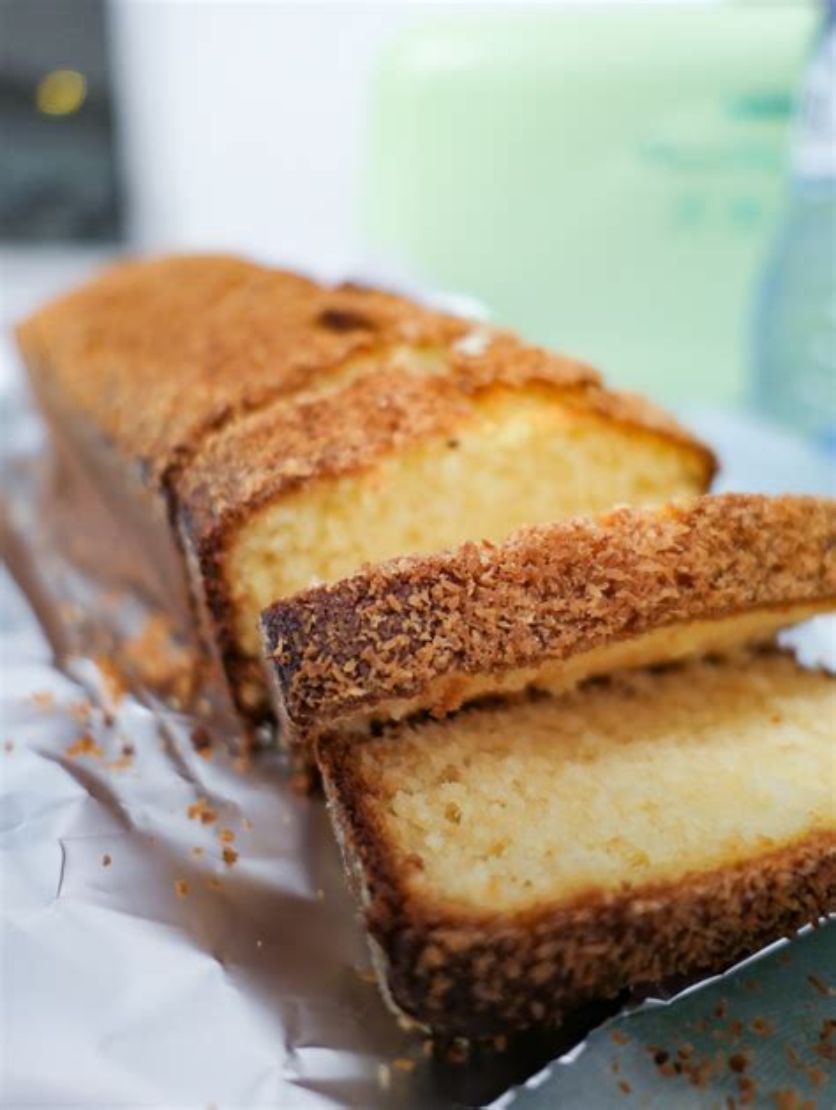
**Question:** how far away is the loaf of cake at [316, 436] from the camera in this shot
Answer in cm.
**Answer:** Depth: 32.4cm.

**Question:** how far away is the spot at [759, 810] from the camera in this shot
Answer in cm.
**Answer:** Depth: 28.6cm.

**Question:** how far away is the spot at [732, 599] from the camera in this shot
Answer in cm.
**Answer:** Depth: 29.6cm.

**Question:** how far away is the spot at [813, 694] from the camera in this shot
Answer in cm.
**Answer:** Depth: 32.0cm.

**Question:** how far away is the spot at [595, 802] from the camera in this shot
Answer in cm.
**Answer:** Depth: 28.6cm.

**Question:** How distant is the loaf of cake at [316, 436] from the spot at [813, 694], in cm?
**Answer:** My estimate is 10.7cm.

